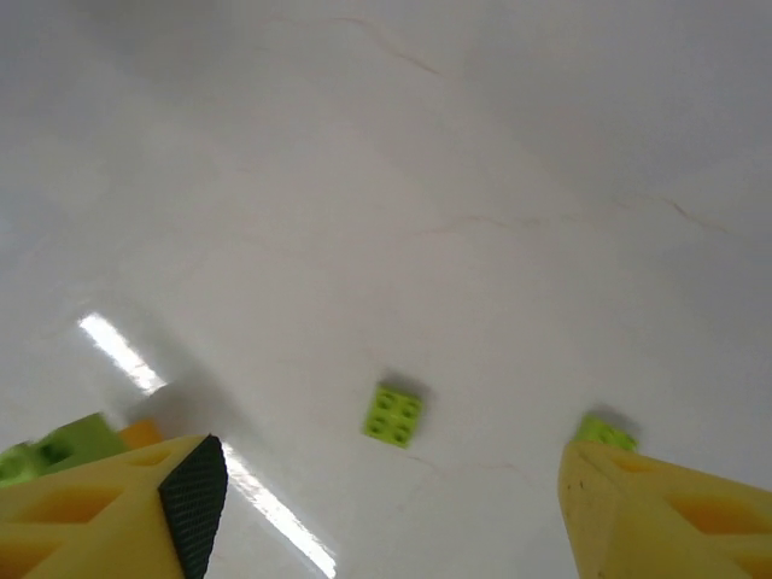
How far must the end effector move forward until its tips are level with the carrot at (141, 433)? Roughly is fine.
Approximately 6 inches
Which way should I jog the tool to line it up with the carrot at (141, 433), left or right?
Left
